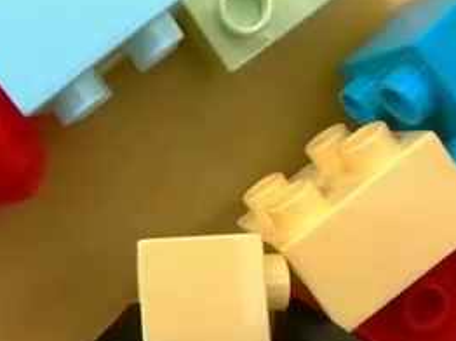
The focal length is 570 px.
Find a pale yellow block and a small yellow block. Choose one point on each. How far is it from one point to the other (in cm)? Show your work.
Pale yellow block: pixel (213, 284), depth ≈ 8.4 cm
Small yellow block: pixel (376, 211), depth ≈ 9.2 cm
Offset across the image ≈ 3.0 cm
Depth offset = 9.2 − 8.4 = 0.8 cm
Distance = √(offset across the image² + depth offset²) = √(3.0² + 0.8²) = 3.1 cm
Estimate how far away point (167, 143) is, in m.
0.12
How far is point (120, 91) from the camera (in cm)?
12.2
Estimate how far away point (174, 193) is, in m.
0.13
